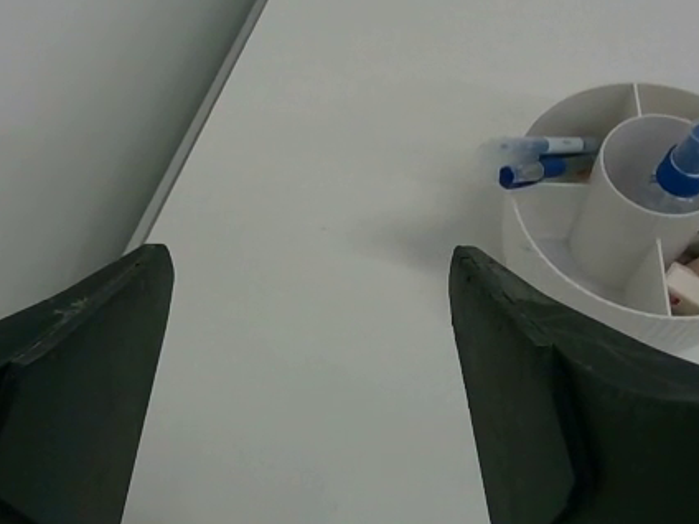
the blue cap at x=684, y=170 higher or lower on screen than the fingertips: higher
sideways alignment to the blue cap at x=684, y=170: right 174 millimetres
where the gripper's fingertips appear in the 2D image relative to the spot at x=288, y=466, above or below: above
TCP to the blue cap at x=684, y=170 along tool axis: 118 millimetres
